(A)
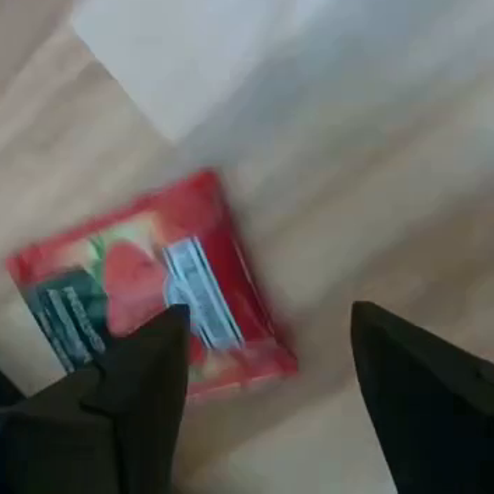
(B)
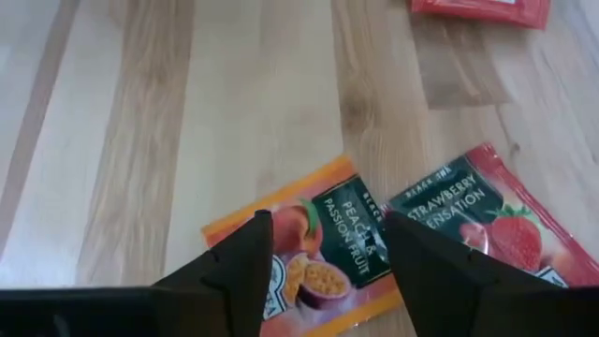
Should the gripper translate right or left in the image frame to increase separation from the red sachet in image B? Left
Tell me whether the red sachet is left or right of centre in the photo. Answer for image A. Left
